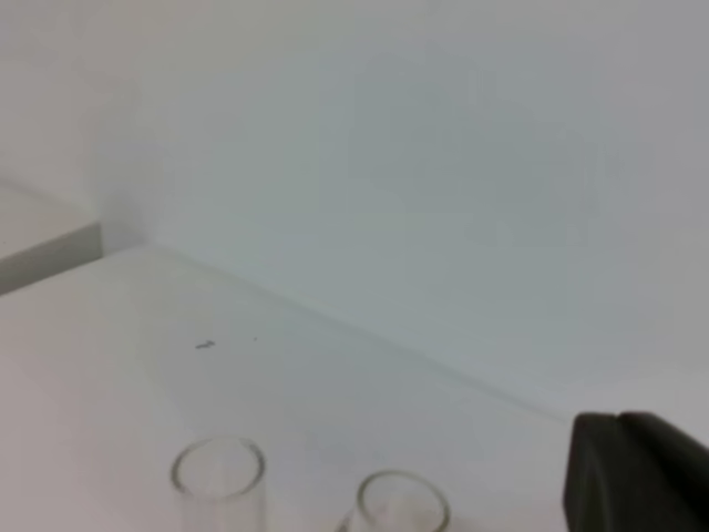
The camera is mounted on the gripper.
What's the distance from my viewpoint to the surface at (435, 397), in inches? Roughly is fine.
Close to 17 inches.
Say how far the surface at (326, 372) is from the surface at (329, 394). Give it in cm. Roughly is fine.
The distance is about 2 centimeters.
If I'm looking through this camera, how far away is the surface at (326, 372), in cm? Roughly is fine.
I'd say 43 centimeters.
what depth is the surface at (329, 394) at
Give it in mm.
That's 416 millimeters.
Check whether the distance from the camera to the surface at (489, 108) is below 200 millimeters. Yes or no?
No
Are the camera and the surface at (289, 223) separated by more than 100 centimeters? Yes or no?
No
